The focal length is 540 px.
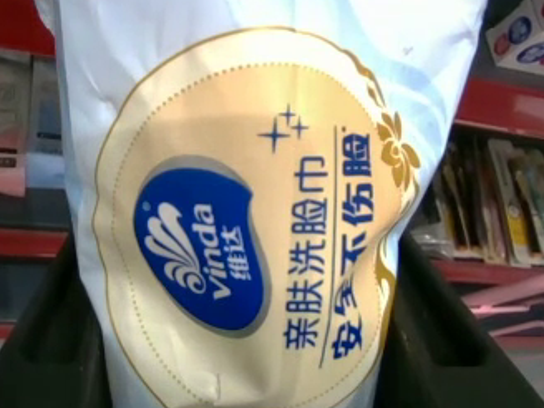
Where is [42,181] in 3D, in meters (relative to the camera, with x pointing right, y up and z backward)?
(-0.297, 0.028, -0.664)

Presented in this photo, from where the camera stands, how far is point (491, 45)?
483mm

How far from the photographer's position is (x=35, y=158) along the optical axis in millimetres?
652

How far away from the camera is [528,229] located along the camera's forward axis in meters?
1.02

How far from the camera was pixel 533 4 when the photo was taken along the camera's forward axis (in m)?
0.45

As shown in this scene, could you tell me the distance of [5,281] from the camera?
0.94 m

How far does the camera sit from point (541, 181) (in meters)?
1.10

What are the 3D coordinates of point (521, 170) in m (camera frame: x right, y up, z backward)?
(0.456, 0.060, -1.085)

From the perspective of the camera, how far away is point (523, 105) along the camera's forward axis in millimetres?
501

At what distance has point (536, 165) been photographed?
1117 millimetres

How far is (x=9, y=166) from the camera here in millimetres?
640
